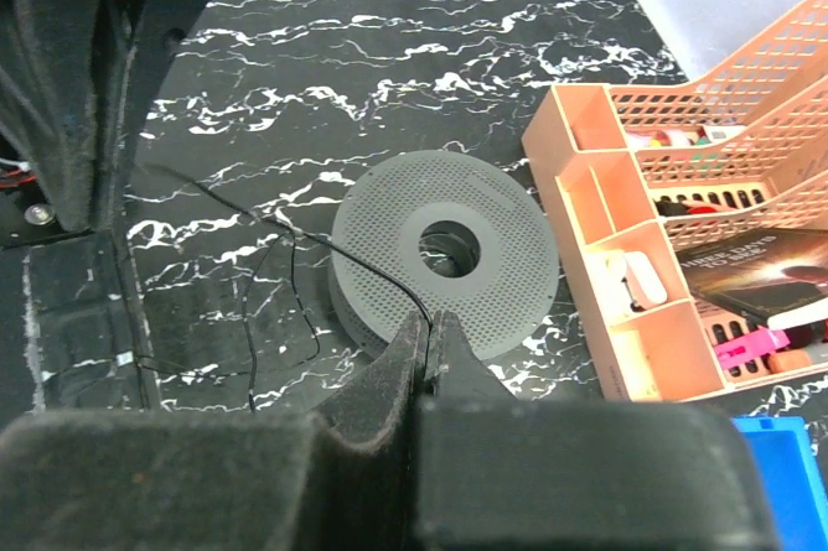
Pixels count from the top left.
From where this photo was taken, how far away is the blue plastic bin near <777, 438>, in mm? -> Around 430mm
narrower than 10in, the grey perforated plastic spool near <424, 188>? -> Yep
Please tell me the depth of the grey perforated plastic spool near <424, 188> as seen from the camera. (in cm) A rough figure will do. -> Around 48cm
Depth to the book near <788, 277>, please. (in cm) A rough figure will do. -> Around 44cm
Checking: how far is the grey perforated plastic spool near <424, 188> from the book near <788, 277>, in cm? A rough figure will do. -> Around 31cm
